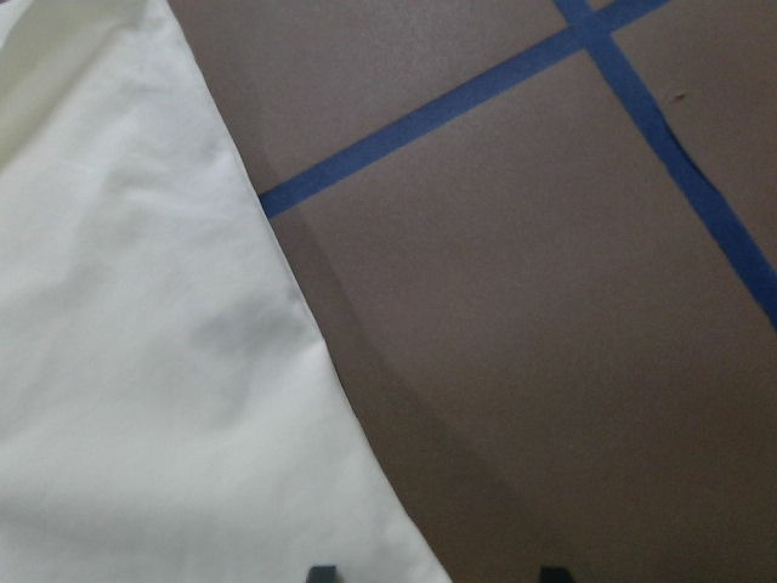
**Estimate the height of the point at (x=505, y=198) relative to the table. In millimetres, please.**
0 millimeters

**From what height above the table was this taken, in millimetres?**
187 millimeters

